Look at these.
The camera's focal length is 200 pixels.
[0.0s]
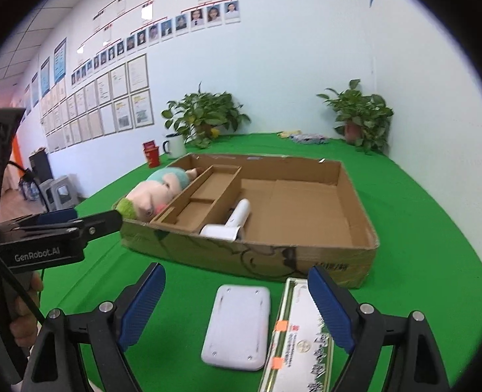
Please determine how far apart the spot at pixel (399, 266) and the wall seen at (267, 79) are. 48.1 inches.
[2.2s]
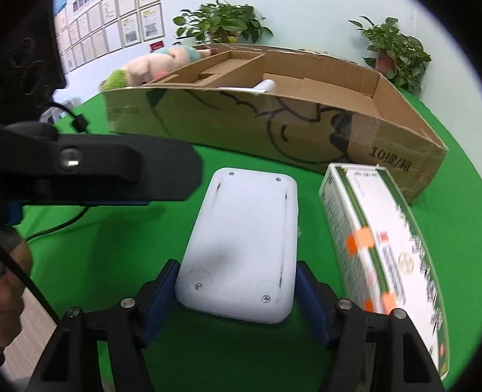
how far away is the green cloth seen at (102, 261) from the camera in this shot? 5.0 inches.
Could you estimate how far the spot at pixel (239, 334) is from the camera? 3.9 inches.
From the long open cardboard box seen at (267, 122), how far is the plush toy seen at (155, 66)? 6.9 inches.
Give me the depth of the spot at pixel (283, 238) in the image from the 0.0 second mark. 13.3 inches.
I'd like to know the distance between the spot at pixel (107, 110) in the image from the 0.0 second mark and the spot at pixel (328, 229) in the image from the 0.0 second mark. 81.3 inches.
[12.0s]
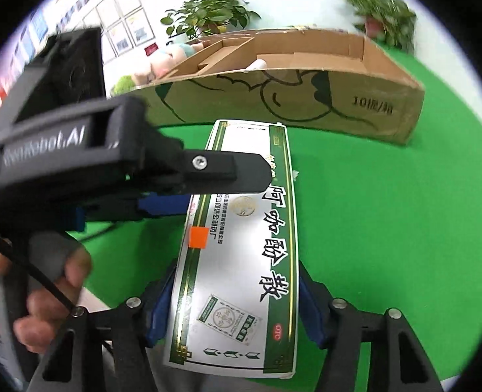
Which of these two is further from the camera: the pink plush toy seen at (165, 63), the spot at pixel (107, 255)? The pink plush toy seen at (165, 63).
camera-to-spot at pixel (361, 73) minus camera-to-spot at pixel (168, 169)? 2.7 inches.
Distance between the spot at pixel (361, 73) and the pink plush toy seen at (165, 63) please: 10.4 inches.
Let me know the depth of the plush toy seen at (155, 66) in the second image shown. 8.2 inches.
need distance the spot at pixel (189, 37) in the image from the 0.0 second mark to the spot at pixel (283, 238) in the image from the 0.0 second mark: 58.0 inches.
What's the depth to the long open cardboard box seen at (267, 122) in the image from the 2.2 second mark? 6.6 inches.
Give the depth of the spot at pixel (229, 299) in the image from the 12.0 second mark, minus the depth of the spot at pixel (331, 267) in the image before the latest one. -1.7 inches.
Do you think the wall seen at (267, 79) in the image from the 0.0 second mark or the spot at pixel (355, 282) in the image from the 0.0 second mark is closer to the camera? The spot at pixel (355, 282) in the image from the 0.0 second mark.
